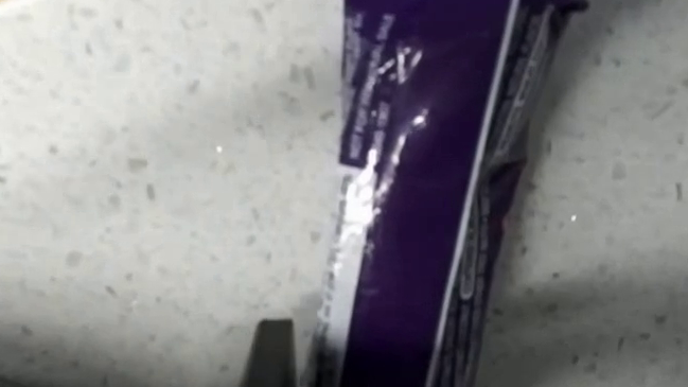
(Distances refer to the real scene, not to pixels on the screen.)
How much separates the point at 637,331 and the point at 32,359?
143mm

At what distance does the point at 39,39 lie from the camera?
16.2cm

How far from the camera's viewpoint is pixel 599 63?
0.16 m

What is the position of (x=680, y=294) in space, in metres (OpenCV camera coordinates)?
(0.078, 0.023, 0.176)

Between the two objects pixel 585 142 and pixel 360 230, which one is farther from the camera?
pixel 585 142

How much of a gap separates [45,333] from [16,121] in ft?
0.16

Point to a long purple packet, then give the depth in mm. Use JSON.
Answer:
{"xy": [425, 205], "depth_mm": 139}

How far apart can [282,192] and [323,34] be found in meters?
0.04

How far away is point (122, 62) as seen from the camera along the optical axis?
163mm

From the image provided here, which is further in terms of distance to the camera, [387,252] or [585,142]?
[585,142]

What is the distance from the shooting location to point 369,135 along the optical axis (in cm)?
13.9

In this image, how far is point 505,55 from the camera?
13.5cm

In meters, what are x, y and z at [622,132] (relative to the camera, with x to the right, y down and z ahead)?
(0.060, -0.013, 0.166)

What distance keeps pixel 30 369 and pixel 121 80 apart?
0.240 ft

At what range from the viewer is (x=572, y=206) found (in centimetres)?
17.1

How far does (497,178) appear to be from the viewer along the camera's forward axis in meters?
0.15

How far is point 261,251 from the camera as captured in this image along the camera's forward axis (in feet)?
0.57

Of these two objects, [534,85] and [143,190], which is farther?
[143,190]
